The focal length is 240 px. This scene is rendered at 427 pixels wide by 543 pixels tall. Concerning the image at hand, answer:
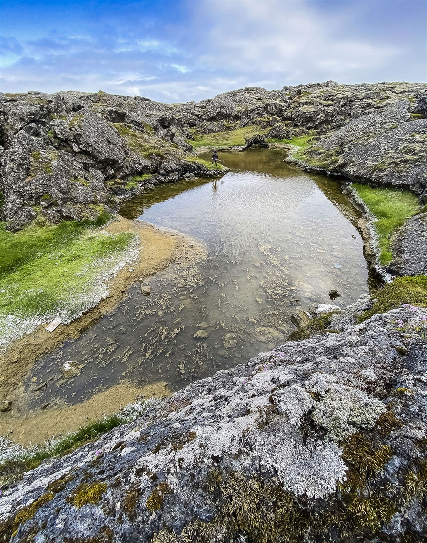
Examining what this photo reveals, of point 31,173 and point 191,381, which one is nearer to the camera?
point 191,381

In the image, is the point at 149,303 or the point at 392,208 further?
the point at 392,208

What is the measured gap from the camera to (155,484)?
504 cm

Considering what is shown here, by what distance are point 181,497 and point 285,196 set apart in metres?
39.6

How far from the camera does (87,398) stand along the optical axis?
37.8 ft

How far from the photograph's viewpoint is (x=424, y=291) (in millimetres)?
11023

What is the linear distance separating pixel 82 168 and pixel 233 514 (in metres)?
39.0

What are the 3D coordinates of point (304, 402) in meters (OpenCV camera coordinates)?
(2.22, 3.19, 5.89)

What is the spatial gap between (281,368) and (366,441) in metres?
3.38

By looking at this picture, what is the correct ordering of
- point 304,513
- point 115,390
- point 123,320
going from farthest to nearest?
1. point 123,320
2. point 115,390
3. point 304,513

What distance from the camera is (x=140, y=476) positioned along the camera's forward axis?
518 cm

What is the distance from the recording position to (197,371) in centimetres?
1266

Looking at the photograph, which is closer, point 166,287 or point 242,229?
point 166,287

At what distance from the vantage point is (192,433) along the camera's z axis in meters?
6.00

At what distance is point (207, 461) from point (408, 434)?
13.5 feet

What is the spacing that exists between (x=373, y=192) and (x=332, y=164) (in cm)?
1683

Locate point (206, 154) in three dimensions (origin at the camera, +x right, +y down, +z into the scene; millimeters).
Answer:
(-2090, -36119, 74500)

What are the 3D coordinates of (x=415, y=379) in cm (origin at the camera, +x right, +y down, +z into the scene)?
(487, 259, 583)

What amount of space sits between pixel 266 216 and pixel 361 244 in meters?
11.5

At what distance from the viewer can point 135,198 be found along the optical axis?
38250 mm

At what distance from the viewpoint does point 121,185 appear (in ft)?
126

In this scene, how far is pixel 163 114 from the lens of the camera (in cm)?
6506

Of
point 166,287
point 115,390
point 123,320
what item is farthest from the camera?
point 166,287
